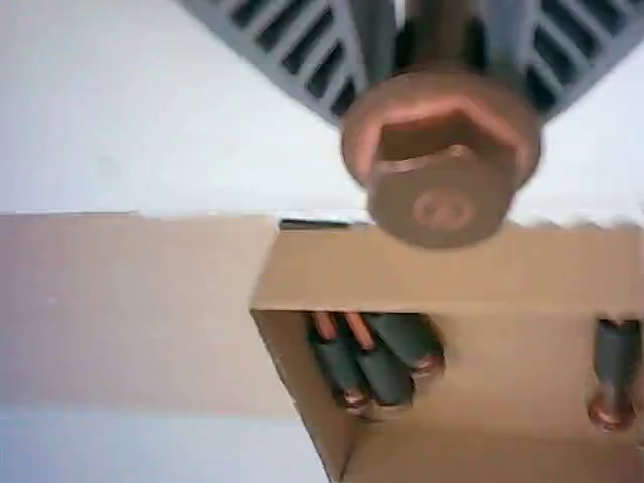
the point at [68, 430] distance to camera	25 cm
the point at [148, 377] camera depth	27 cm
measured depth of the point at [50, 386]	26 cm
distance camera to the point at [54, 389]	26 cm
